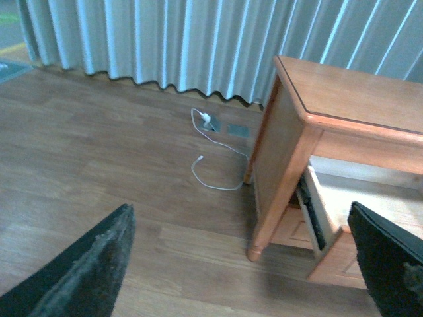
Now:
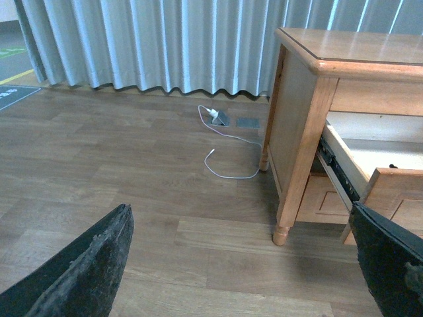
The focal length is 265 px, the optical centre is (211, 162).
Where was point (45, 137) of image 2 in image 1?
[35, 124]
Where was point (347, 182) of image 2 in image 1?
[317, 226]
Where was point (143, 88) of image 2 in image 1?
[138, 81]
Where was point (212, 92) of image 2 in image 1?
[207, 93]
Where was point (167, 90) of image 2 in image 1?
[162, 87]
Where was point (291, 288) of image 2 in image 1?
[258, 303]
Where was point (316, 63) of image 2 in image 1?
[304, 115]
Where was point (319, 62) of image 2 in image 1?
[307, 115]
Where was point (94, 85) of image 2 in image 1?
[88, 71]
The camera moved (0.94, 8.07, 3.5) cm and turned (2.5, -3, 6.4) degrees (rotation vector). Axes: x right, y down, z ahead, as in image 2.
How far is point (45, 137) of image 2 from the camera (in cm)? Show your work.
Same point in image 1: (35, 124)
Lens distortion: small
With the camera's turn undone = (35, 124) rotated by (-2.5, 3, -6.4) degrees = (53, 155)
Shift in y = 155 - 137 = 18 px
Pixels from centre = 155 - 162 = -7 px
Depth = (focal length · move down - pixels from centre · move ahead) / shift = (265 · 8.07 - (-7) · 3.5) / 18 = (2138.55 - (-24.5)) / 18 = 2163.05 / 18 = 120.2 cm
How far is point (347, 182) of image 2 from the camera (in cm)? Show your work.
Same point in image 1: (317, 226)
Lens distortion: small
With the camera's turn undone = (317, 226) rotated by (-2.5, 3, -6.4) degrees = (342, 227)
Shift in y = 227 - 182 = 45 px
Pixels from centre = 227 - 162 = 65 px
Depth = (focal length · move down - pixels from centre · move ahead) / shift = (265 · 8.07 - 65 · 3.5) / 45 = (2138.55 - 227.5) / 45 = 1911.05 / 45 = 42.5 cm
